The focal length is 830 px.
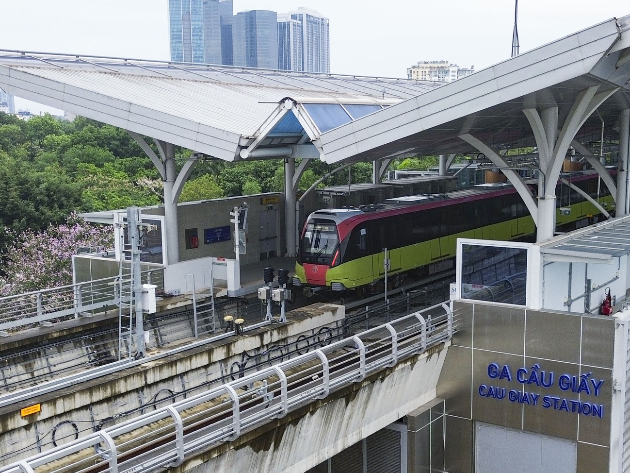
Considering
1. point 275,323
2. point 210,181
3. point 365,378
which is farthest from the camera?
point 210,181

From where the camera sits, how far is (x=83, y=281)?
2161 centimetres

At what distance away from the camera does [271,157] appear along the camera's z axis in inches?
838

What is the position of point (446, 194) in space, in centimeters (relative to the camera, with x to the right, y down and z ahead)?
(419, -134, 2647)

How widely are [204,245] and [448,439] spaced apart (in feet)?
31.2

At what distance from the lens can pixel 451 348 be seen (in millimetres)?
16476

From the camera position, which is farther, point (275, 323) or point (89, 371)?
point (275, 323)

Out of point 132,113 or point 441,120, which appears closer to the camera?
point 441,120

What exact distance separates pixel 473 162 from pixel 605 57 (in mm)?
32680

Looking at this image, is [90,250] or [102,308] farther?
[90,250]

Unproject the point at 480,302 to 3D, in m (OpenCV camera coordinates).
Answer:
(3.21, 1.28, 16.04)

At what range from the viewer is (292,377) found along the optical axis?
44.6ft

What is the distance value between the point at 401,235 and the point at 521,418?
28.0 feet

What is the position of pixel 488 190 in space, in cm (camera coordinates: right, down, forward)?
(588, -157, 2828)

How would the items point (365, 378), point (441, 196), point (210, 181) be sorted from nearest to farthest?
point (365, 378) < point (441, 196) < point (210, 181)

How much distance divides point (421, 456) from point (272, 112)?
8723 mm

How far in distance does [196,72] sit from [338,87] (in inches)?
254

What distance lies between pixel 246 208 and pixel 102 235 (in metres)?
14.5

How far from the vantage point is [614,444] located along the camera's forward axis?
49.2 ft

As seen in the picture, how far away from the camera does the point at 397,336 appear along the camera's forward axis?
15478mm

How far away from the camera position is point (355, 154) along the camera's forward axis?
17073 mm

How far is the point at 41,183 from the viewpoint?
42.9 meters

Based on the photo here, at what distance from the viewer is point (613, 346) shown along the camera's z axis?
14.7 m
